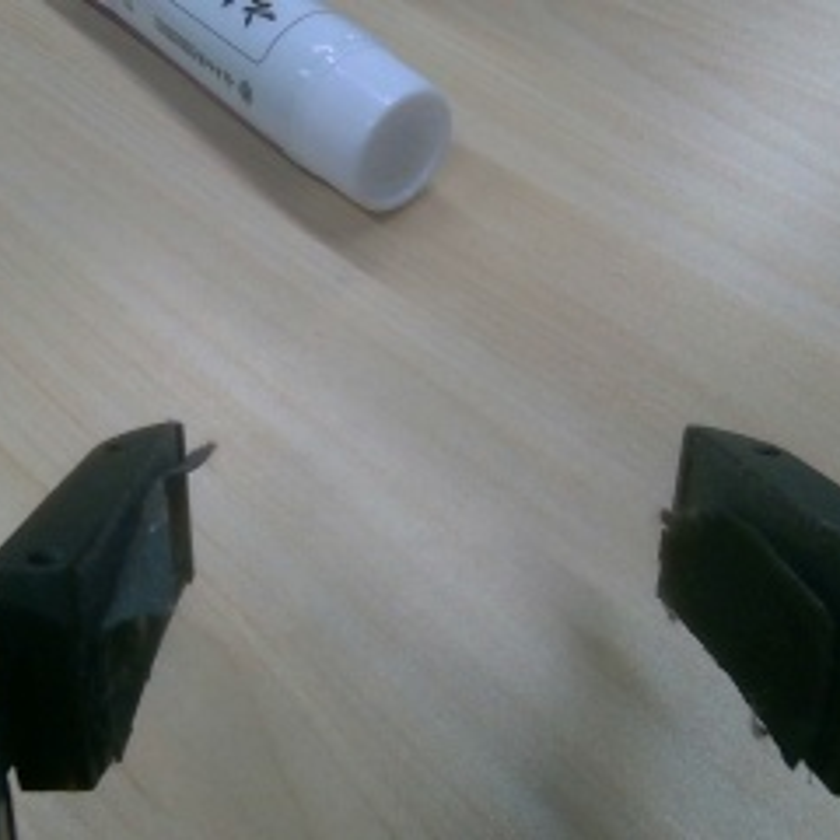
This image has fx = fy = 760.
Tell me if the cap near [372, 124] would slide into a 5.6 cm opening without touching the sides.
Yes.
